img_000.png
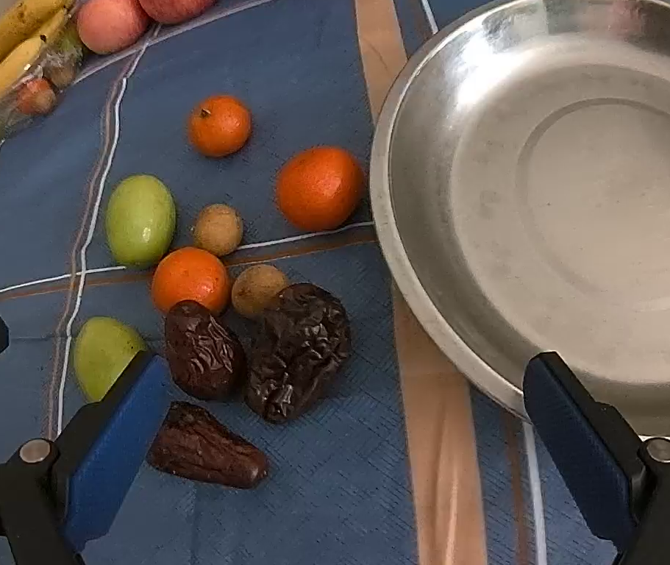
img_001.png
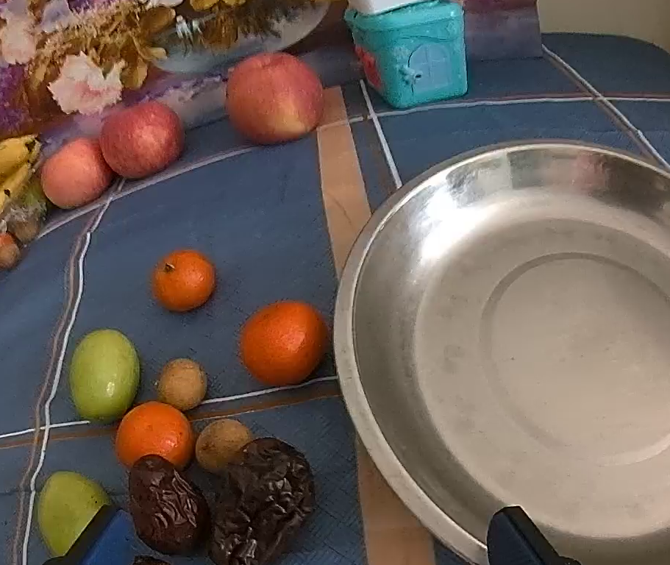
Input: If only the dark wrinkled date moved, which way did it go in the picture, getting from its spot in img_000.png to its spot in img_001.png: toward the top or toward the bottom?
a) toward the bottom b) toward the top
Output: a) toward the bottom
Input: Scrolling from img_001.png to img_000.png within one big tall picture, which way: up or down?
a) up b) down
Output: b) down
